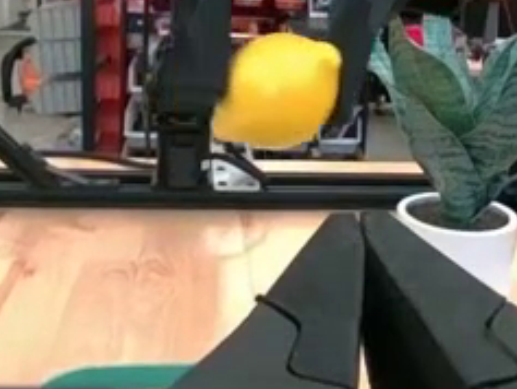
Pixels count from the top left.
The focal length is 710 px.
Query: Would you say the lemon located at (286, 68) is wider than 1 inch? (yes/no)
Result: yes
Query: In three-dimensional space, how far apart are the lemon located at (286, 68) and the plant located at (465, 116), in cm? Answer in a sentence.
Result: The vector from the lemon located at (286, 68) to the plant located at (465, 116) has a length of 26.7 centimeters.
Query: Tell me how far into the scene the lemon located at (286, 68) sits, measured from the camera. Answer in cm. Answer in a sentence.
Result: In camera coordinates, the lemon located at (286, 68) has a depth of 25.8 centimeters.
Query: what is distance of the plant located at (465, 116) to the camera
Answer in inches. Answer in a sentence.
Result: Measured from the camera, the plant located at (465, 116) is 19.4 inches away.
